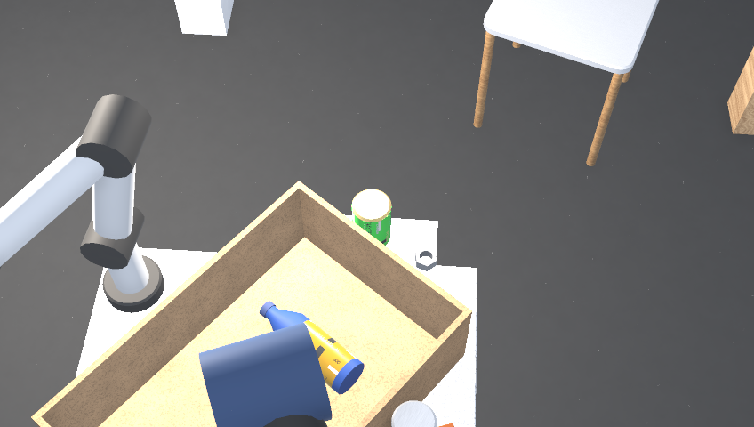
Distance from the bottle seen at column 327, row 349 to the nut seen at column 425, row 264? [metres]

My estimate is 0.3m.

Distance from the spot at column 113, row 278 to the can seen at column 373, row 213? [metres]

My estimate is 0.5m.

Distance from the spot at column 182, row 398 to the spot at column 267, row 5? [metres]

My estimate is 2.0m.

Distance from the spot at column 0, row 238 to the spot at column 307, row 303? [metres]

My estimate is 0.6m.

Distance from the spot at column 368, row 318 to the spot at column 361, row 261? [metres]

My estimate is 0.1m.

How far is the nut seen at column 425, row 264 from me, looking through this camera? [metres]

Roughly 1.8m from the viewpoint.

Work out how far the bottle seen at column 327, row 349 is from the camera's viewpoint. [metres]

Roughly 1.7m from the viewpoint.

